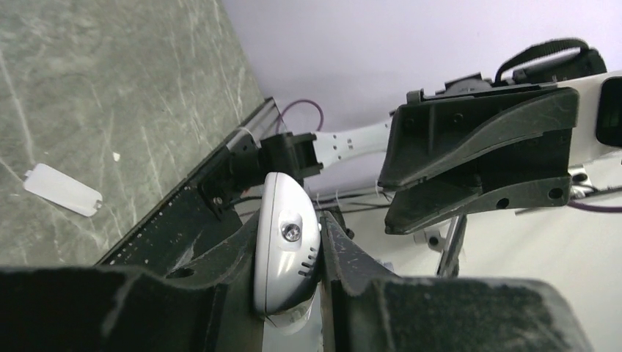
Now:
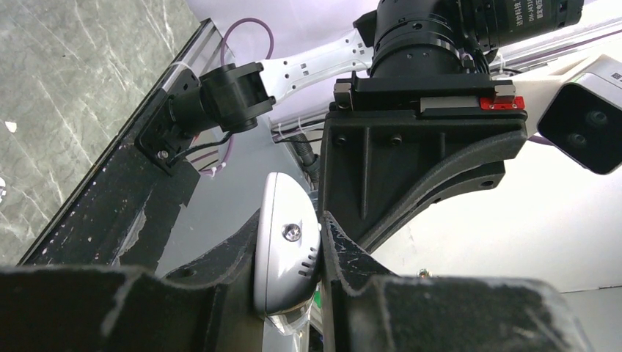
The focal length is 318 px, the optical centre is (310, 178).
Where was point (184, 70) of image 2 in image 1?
[246, 135]
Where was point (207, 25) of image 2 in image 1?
[269, 102]
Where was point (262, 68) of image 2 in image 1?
[316, 138]
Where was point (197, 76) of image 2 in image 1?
[256, 140]
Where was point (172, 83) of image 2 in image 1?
[234, 144]
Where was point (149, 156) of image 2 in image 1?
[206, 200]
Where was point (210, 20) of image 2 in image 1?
[272, 98]
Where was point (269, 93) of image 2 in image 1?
[319, 160]
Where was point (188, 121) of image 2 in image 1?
[243, 175]
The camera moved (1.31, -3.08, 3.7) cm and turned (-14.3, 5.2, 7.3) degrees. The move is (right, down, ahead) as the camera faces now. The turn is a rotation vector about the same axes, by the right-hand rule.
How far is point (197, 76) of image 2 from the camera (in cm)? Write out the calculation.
Match in image 1: (256, 140)
Lens distortion: small
With the camera's turn undone = (256, 140) rotated by (14.3, -5.2, -7.3) degrees = (211, 64)
Disparity in x = 211 - 197 = 14 px
Pixels from centre = 211 - 310 = -99 px
Depth = (focal length * move right - pixels from centre * move ahead) / disparity = (318 * 1.31 - (-99) * 3.7) / 14 = (416.58 - (-366.3)) / 14 = 782.88 / 14 = 55.9 cm
